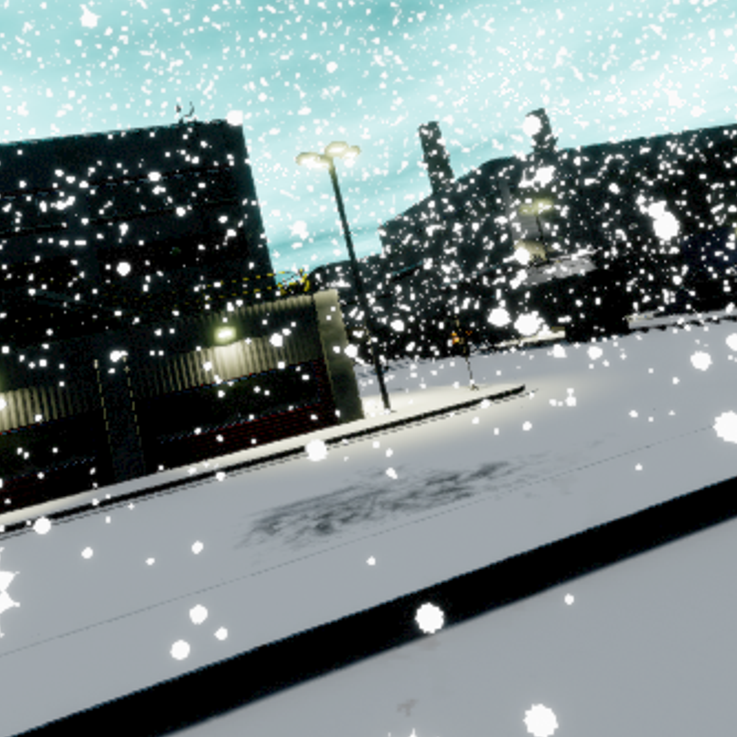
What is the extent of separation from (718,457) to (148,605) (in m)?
8.30

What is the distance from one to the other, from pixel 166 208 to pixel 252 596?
26528 mm

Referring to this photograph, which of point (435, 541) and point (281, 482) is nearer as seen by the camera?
point (435, 541)

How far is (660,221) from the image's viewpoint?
4969 mm

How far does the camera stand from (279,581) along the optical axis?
31.8ft

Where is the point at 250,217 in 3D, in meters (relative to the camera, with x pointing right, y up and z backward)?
(-5.87, 7.51, -33.54)

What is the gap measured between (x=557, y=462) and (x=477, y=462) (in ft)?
6.68

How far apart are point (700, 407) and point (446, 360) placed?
132 ft

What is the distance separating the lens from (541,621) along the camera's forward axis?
321 inches

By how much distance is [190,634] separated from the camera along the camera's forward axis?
8.44m

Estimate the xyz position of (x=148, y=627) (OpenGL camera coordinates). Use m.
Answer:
(-2.69, -3.04, -8.96)

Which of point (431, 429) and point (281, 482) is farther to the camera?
point (431, 429)

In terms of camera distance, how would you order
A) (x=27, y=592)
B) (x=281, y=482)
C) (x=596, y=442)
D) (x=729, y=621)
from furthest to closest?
(x=281, y=482)
(x=596, y=442)
(x=27, y=592)
(x=729, y=621)

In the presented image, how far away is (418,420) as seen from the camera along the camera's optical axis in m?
24.1

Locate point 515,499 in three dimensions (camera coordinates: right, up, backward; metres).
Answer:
(2.12, -1.84, -11.24)

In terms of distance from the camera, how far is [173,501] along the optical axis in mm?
19129

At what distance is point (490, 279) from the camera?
61156 mm

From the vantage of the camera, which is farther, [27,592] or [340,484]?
[340,484]

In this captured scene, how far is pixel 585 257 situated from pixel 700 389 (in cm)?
4357

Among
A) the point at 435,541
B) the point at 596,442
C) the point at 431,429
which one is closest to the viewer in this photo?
the point at 435,541

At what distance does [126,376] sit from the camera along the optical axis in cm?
2368

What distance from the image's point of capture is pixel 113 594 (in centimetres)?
1170

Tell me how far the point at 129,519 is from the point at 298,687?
37.7 feet
